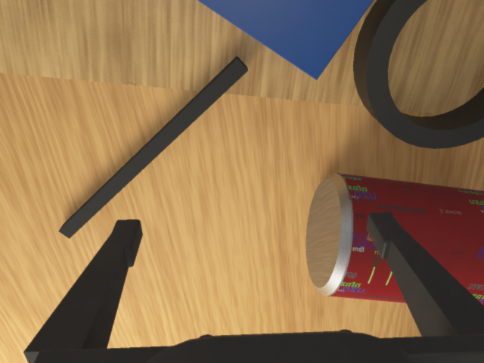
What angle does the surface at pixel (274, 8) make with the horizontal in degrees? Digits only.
0
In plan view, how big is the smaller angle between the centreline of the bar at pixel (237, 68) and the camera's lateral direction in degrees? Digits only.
43
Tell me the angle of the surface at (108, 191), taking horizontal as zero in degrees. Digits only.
0
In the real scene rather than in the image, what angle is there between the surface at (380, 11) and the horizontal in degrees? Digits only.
90
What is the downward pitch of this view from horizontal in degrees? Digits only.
62
